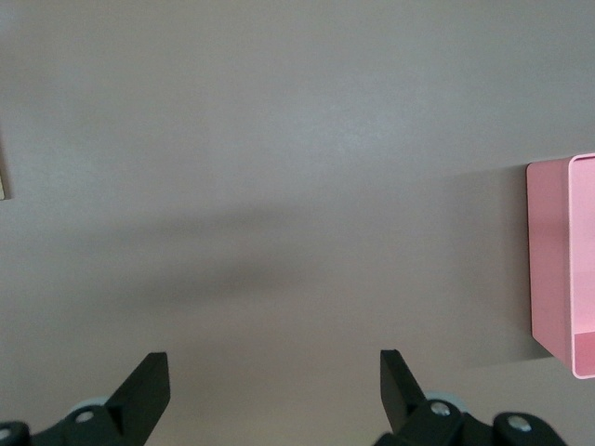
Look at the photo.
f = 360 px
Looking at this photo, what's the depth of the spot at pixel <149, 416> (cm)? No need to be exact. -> 13 centimeters.
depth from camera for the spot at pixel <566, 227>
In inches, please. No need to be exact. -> 19 inches.
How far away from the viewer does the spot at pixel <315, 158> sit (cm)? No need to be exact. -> 55 centimeters.
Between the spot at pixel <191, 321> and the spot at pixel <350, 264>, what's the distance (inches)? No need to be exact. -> 11 inches.
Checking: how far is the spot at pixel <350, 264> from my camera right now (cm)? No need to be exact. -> 58 centimeters.
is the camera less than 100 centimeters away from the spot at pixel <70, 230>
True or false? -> True.
